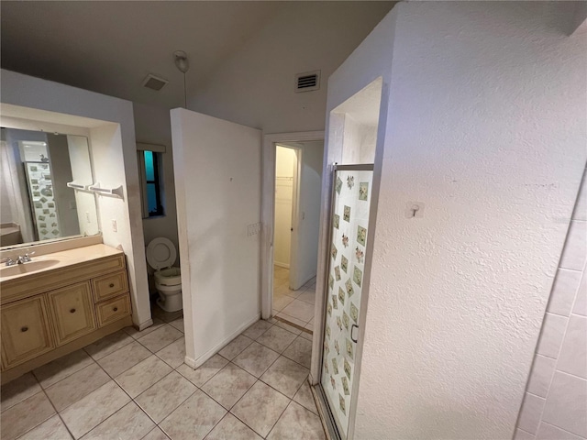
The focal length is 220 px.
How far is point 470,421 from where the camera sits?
0.86m

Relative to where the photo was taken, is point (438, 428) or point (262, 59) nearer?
point (438, 428)

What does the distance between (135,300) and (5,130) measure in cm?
178

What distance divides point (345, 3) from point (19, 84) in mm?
2323

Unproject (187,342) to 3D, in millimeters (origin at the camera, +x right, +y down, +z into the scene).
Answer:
(-904, 1045, 1917)

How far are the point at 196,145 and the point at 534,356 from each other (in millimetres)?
2022

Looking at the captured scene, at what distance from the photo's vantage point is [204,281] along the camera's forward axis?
1.89 metres

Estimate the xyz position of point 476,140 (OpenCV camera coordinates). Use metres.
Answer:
(0.59, -0.25, 0.72)

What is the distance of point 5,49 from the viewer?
1657mm

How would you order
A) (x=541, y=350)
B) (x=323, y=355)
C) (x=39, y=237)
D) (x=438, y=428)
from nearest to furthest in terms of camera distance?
(x=541, y=350) → (x=438, y=428) → (x=323, y=355) → (x=39, y=237)

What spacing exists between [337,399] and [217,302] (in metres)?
1.22

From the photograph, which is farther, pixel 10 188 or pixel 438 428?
pixel 10 188

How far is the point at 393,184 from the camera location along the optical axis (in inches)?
32.5

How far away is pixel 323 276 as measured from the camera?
1.61 metres

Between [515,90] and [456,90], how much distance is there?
152mm

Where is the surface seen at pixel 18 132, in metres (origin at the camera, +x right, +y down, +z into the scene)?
(-2.31, -0.74, 1.89)

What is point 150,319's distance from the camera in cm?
244

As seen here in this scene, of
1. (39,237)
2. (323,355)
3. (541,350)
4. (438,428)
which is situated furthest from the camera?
(39,237)

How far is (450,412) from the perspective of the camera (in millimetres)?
880

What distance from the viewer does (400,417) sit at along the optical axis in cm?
96

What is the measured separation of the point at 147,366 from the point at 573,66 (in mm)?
2922

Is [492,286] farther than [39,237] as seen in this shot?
No

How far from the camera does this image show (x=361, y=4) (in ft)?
5.42
